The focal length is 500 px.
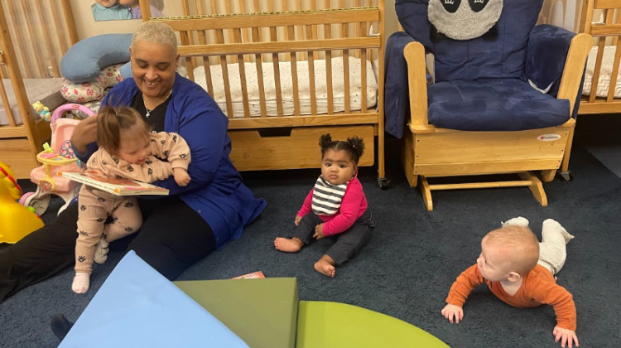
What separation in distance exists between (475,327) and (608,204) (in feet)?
3.63

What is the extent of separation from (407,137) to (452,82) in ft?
1.29

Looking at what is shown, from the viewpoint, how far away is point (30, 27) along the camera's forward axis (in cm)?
308

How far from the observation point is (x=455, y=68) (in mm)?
2592

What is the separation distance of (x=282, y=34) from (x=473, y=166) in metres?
1.56

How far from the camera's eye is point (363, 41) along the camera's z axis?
2.23 metres

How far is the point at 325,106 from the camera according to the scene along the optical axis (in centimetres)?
240

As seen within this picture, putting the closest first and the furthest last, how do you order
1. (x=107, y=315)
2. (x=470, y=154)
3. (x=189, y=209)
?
(x=107, y=315), (x=189, y=209), (x=470, y=154)

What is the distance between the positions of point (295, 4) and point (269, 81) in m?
0.75

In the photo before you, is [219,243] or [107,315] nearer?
[107,315]

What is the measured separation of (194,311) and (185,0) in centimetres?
242

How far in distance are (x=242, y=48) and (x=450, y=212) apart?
119 centimetres

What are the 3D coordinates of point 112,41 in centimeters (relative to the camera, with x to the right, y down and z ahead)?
(-103, -69, 260)

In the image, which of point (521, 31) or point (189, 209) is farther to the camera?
point (521, 31)

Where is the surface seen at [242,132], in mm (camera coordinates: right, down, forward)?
(-332, -203, 2428)

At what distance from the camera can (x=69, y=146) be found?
2281 millimetres

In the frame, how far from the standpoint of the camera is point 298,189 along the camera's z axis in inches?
101

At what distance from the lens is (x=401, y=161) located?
9.17 feet

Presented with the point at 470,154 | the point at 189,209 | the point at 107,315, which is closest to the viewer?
the point at 107,315

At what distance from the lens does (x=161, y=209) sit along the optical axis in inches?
75.4

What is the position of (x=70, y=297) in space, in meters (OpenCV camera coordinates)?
(-0.87, 0.45, 1.82)

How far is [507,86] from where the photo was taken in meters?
2.42
